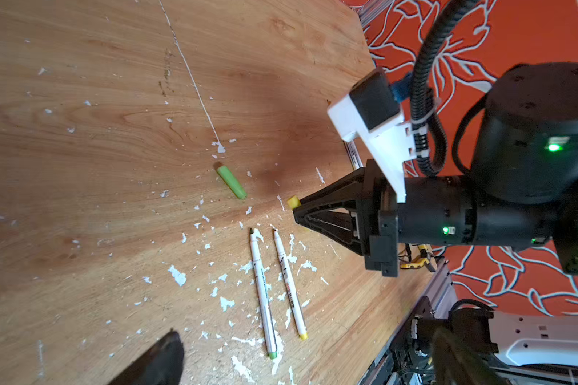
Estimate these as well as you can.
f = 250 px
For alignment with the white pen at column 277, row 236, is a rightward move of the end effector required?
Nope.
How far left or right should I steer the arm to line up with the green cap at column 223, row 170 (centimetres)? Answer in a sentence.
The left/right displacement of the green cap at column 223, row 170 relative to the tool tip is 8.6 cm to the left.
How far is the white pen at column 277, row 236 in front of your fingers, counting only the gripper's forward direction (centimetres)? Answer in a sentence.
Measured along the approach axis, the fingertips are short of the white pen at column 277, row 236 by 20.1 cm.
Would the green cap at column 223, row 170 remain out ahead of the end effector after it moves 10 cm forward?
Yep.
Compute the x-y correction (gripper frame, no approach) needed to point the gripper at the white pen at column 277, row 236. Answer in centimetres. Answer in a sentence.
Aligning the claw with the white pen at column 277, row 236 in gripper coordinates takes 3.0 cm to the left and 8.8 cm down.
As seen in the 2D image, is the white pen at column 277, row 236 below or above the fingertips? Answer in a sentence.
The white pen at column 277, row 236 appears above the fingertips in the 2D image.
